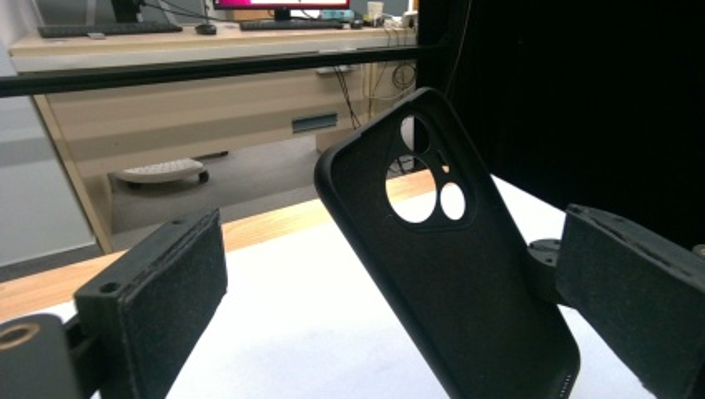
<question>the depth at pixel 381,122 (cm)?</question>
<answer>14</answer>
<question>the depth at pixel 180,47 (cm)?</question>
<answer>117</answer>
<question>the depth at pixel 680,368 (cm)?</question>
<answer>6</answer>
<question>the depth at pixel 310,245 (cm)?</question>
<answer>45</answer>
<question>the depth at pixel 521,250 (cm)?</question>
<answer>17</answer>
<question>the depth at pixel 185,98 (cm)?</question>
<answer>129</answer>
